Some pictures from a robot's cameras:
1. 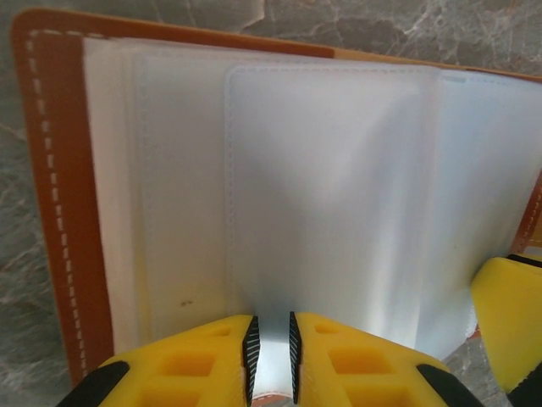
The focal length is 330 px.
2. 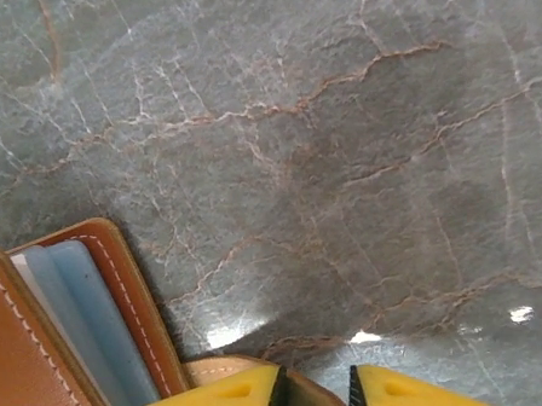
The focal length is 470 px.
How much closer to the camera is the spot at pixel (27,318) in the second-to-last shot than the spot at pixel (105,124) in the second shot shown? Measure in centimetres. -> 4cm
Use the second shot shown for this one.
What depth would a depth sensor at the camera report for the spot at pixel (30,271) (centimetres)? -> about 10cm
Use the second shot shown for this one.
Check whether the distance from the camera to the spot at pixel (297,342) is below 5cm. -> no
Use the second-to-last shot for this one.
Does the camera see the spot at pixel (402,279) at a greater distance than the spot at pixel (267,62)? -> yes
